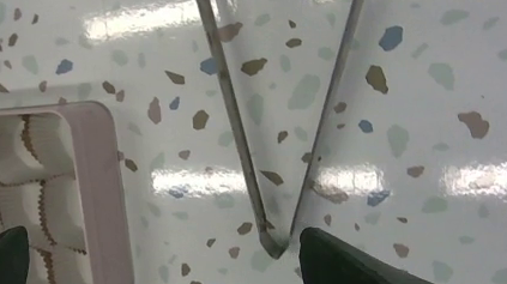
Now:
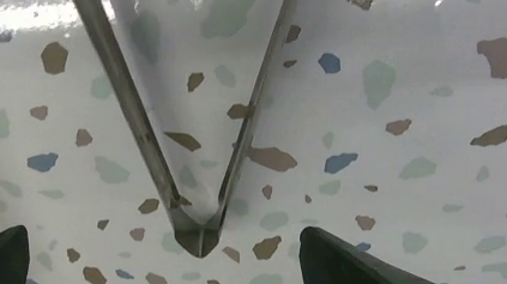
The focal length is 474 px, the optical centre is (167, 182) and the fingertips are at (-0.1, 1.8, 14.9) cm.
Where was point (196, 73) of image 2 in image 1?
[283, 131]
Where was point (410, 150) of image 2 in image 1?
[426, 190]
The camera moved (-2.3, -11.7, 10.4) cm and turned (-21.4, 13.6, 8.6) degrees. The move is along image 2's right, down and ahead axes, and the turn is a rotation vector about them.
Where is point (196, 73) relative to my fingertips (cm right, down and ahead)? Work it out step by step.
Match in image 1: (283, 131)
Lens distortion: small
Corrected for the turn = (283, 131) rotated by (21.4, -13.6, -8.6) degrees = (150, -71)
Parallax in y = -71 - 73 = -144 px
Pixels from centre = -71 - 182 = -253 px
Depth = (focal length * move down - pixels from centre * move ahead) / parallax = (474 * (-11.7) - (-253) * 10.4) / (-144) = (-5545.8 - (-2631.2)) / (-144) = -2914.6 / (-144) = 20.2 cm
Right of the camera = (x - centre x) * depth / focal length = (196 - 167) * 20.2 / 474 = 1.2 cm
Down from the camera = (y - centre y) * depth / focal length = (73 - 182) * 20.2 / 474 = -4.6 cm
From the fingertips = (right, down, depth) - fingertips = (1.2, -4.6, 20.2) - (-0.1, 1.8, 14.9) = (1.3, -6.4, 5.3) cm
If I closed now, would that point be between the fingertips? no
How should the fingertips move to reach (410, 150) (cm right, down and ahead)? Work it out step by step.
Match in image 1: (426, 190)
Lens distortion: small
Corrected for the turn = (426, 190) rotated by (21.4, -13.6, -8.6) degrees = (293, -18)
Parallax in y = -18 - 150 = -168 px
Pixels from centre = -18 - 182 = -200 px
Depth = (focal length * move down - pixels from centre * move ahead) / parallax = (474 * (-11.7) - (-200) * 10.4) / (-168) = (-5545.8 - (-2080)) / (-168) = -3465.8 / (-168) = 20.6 cm
Right of the camera = (x - centre x) * depth / focal length = (410 - 167) * 20.6 / 474 = 10.6 cm
Down from the camera = (y - centre y) * depth / focal length = (150 - 182) * 20.6 / 474 = -1.4 cm
From the fingertips = (right, down, depth) - fingertips = (10.6, -1.4, 20.6) - (-0.1, 1.8, 14.9) = (10.7, -3.2, 5.7) cm
If I closed now, would that point be between the fingertips? no
